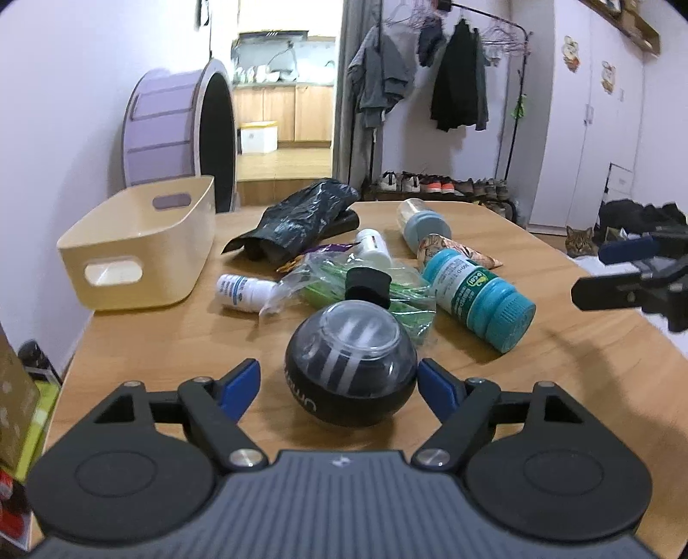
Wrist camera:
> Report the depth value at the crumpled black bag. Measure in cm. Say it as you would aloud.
thirty-one centimetres
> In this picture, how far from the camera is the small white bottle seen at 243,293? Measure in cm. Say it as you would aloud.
twenty-three centimetres
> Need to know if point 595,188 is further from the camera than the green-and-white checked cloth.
can't see any green-and-white checked cloth
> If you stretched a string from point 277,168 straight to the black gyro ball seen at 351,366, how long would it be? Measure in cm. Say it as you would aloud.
two hundred forty centimetres
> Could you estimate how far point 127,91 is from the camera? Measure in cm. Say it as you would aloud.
eighty-seven centimetres
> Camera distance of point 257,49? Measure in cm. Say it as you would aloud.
two hundred seventy-seven centimetres
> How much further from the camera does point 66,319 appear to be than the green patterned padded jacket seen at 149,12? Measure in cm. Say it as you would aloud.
can't see any green patterned padded jacket
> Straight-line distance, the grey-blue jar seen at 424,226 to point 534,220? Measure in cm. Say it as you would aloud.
one hundred ninety-five centimetres
